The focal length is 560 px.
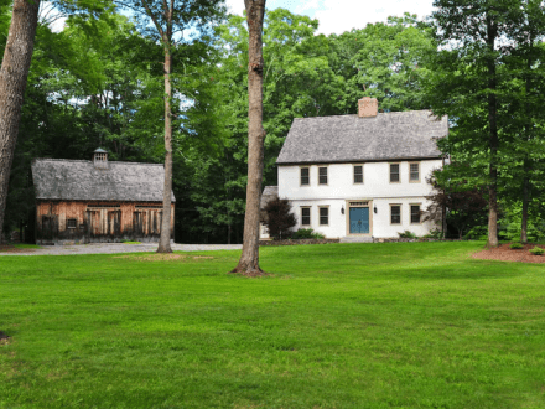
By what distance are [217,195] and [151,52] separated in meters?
21.8

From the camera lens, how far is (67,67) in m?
26.3

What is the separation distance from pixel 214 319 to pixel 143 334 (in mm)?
1297

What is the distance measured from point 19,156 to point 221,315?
75.7 ft

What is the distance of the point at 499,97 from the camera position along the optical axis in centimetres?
2122

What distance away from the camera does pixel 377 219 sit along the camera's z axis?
113 ft

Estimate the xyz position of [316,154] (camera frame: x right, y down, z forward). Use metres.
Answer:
(2.83, -3.22, 36.10)

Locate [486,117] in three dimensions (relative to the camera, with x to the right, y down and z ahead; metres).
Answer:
(8.60, -3.52, 22.46)

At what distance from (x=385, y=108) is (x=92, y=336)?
40.5m

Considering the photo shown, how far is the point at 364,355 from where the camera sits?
610cm

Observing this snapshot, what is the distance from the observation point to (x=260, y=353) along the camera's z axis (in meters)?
6.12

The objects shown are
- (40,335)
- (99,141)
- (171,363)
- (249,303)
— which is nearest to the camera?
(171,363)

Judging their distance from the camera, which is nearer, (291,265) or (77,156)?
(291,265)

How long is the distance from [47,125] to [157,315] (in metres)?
39.1

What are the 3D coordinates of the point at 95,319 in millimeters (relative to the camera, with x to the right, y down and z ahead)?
(-2476, 1608, 7951)

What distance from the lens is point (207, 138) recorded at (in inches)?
976

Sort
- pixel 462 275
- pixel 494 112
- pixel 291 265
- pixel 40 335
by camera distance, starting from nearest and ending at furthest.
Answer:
pixel 40 335 → pixel 462 275 → pixel 291 265 → pixel 494 112

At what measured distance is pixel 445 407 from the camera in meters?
4.59

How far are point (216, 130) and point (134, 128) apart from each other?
364 centimetres

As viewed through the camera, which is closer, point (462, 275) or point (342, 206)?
point (462, 275)

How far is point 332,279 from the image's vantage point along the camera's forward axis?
14.3m

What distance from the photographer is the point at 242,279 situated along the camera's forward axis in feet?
45.7

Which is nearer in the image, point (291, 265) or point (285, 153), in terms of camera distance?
point (291, 265)
